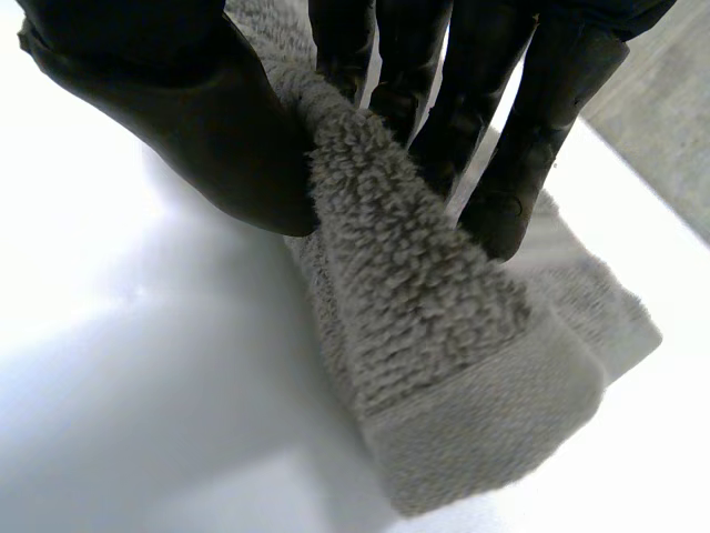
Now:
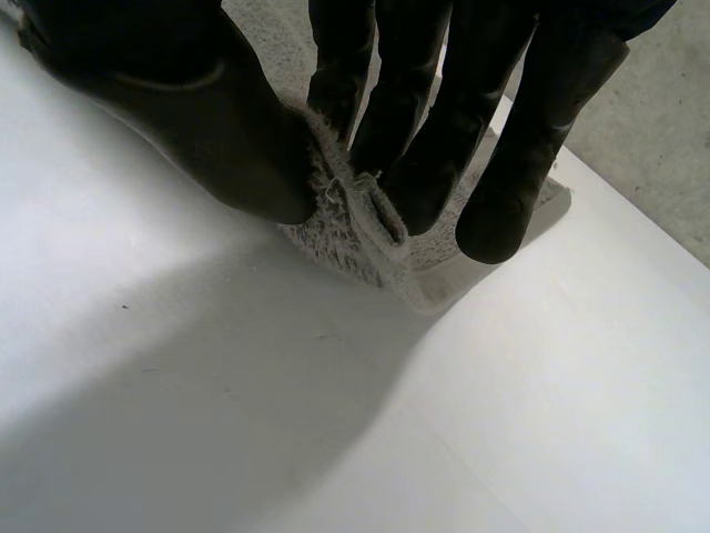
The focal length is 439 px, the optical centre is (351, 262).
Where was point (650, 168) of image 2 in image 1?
out of view
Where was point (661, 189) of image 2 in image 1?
out of view
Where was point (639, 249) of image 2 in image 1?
out of view
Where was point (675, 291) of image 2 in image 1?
out of view
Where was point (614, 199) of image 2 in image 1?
out of view
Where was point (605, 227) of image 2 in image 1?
out of view
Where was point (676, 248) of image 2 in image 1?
out of view
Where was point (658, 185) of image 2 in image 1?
out of view
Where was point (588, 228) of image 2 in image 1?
out of view
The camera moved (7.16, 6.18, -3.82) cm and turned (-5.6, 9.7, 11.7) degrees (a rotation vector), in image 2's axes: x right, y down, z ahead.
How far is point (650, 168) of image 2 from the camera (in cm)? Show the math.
In image 1: out of view, so can't triangulate
Estimated depth ≈ 55.4 cm
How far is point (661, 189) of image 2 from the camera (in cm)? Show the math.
In image 1: out of view, so can't triangulate
Estimated depth ≈ 55.4 cm
